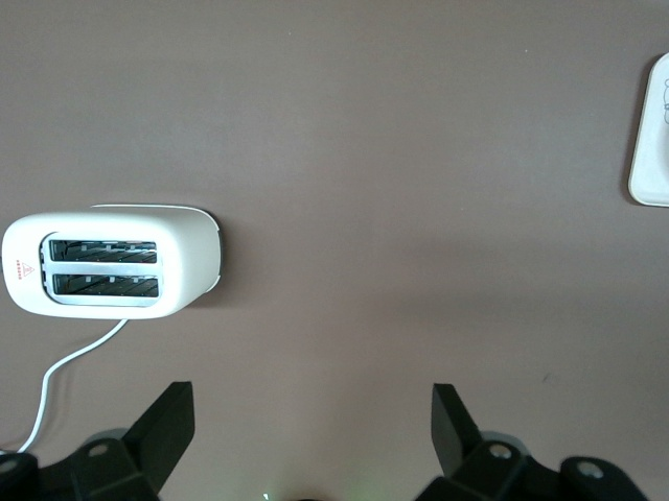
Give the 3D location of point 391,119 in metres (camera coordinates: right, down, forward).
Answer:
(0.080, -0.203, 0.605)

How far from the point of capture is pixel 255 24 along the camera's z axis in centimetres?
58.5

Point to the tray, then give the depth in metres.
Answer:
[649, 158], 0.601 metres

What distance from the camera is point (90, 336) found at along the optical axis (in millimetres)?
661

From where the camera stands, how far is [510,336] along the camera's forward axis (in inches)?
25.86

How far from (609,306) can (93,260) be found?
2.505ft

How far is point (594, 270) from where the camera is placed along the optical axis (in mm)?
639

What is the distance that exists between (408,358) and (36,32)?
2.456 feet

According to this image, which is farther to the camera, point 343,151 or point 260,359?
point 260,359

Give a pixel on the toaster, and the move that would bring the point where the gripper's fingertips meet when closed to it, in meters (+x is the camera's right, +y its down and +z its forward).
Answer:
(110, 263), offset (-0.271, -0.052, 0.333)

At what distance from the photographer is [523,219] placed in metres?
0.627

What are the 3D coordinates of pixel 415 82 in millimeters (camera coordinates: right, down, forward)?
(115, -255, 596)

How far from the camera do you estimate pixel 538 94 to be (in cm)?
59.8

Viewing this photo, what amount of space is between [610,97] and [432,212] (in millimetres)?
312

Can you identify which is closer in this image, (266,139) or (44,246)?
(44,246)

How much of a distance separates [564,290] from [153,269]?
1.998 feet

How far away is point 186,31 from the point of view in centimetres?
58.7

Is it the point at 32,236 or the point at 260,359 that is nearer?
the point at 32,236

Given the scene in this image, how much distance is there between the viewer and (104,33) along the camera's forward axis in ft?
1.931
